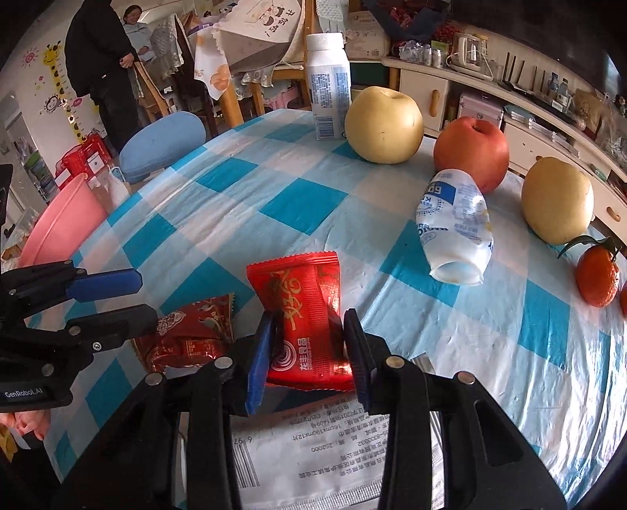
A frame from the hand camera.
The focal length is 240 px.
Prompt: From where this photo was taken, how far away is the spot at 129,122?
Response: 1014 millimeters

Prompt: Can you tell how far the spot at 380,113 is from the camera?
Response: 176 millimeters

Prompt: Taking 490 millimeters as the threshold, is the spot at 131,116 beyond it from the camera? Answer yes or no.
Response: yes

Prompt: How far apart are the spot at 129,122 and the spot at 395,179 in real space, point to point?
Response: 1656 millimeters

